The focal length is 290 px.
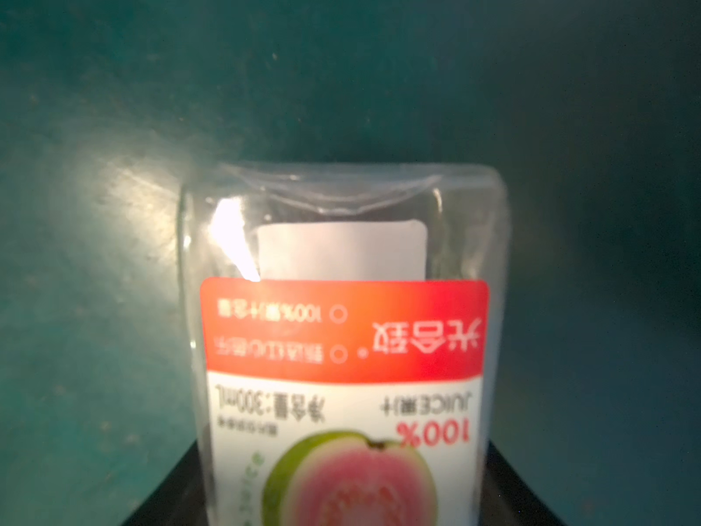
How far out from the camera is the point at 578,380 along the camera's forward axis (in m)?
0.12

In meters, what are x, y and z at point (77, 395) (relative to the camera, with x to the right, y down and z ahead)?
(-0.108, 0.049, 0.113)

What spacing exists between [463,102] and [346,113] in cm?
3.7

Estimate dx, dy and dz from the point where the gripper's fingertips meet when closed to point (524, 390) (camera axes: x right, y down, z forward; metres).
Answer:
(0.073, 0.001, 0.022)

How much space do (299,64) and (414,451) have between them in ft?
0.32

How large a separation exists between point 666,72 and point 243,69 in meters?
0.13

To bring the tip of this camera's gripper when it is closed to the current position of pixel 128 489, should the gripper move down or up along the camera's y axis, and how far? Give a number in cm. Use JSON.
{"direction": "down", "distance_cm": 4.6}

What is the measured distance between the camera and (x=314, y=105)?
9.0 cm

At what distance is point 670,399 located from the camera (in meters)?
0.12

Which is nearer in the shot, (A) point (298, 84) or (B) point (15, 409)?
(A) point (298, 84)

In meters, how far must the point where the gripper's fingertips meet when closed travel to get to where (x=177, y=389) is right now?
0.06

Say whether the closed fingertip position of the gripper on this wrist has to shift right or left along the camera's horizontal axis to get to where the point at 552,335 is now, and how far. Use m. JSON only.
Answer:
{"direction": "right", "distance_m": 0.081}

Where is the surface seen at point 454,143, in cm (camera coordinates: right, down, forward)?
(3.3, -3.6, 9.5)

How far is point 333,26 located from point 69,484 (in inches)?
7.71

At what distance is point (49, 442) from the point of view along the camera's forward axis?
11.8cm

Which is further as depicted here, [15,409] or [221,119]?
[15,409]

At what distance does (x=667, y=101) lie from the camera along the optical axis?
0.10 meters

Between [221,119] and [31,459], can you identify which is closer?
[221,119]

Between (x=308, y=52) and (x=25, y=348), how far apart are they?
14.6 centimetres

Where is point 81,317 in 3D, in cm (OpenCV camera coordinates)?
(-10.1, 1.9, 10.5)

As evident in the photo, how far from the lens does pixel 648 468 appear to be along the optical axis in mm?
130

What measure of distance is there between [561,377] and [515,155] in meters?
0.08

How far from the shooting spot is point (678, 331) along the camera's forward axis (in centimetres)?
11.6

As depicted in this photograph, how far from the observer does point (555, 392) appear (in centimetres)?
12.0

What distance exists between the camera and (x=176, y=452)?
0.12m
